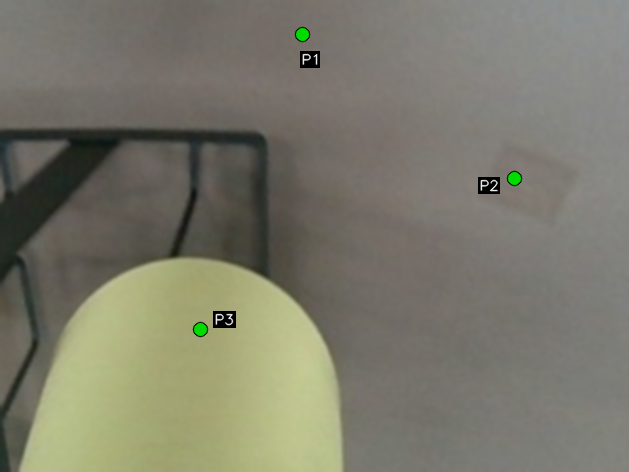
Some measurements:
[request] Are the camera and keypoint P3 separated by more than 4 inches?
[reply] Yes
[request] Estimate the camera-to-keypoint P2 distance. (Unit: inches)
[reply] ~13.0 inches
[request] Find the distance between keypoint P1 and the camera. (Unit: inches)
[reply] ~12.3 inches
